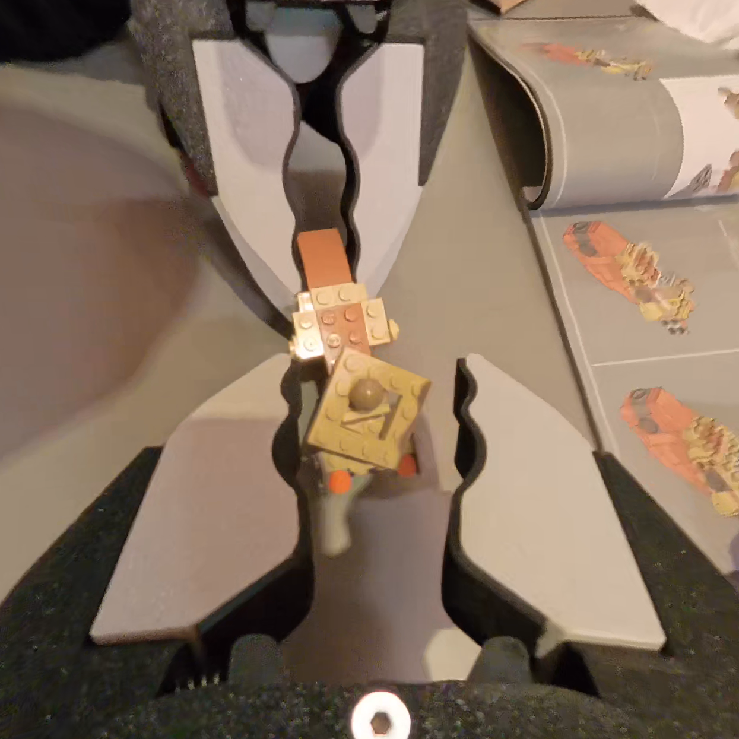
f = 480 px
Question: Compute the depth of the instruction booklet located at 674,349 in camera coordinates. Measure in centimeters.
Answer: 22.2 cm

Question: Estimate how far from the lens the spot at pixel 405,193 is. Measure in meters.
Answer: 0.170 m

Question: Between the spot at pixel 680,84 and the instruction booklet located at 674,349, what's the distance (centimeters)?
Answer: 12.9 cm

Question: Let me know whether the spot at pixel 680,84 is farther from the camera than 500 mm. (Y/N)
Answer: N

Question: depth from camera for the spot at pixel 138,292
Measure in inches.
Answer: 8.6 in

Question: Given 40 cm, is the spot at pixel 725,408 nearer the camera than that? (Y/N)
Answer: Y

